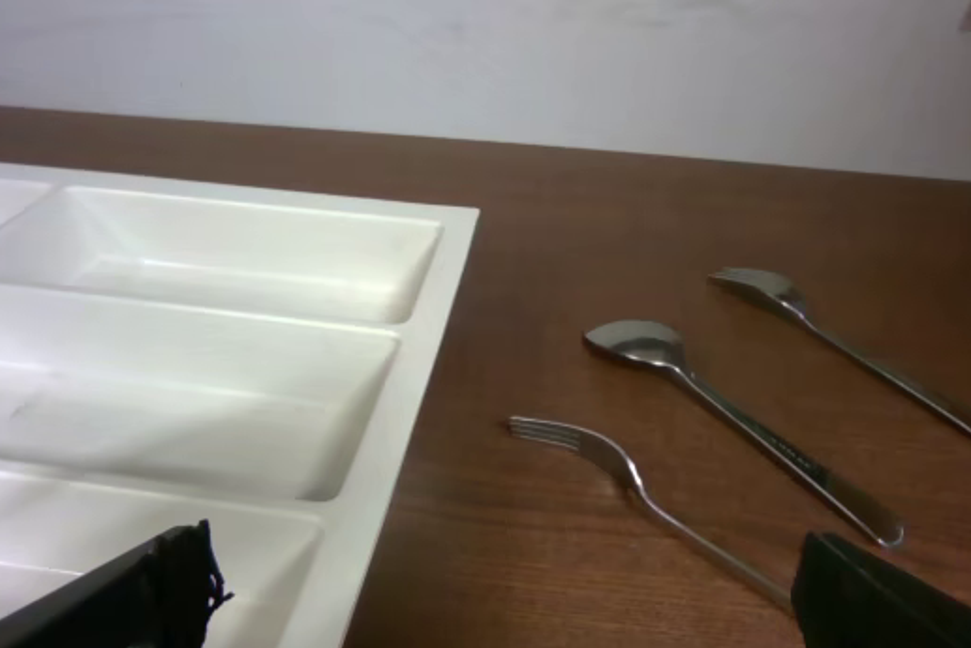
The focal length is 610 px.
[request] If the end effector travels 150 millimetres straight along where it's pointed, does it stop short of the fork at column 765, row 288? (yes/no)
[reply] Yes.
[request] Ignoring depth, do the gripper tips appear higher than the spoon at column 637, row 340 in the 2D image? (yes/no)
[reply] No.
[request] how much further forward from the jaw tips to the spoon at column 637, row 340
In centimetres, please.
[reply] Around 25 centimetres.
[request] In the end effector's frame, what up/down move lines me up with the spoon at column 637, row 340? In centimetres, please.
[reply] Down: 8 centimetres.
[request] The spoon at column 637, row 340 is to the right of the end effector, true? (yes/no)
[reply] Yes.
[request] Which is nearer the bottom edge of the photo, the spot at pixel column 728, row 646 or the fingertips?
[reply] The spot at pixel column 728, row 646.
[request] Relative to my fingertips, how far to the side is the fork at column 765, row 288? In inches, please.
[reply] Right: 7 inches.
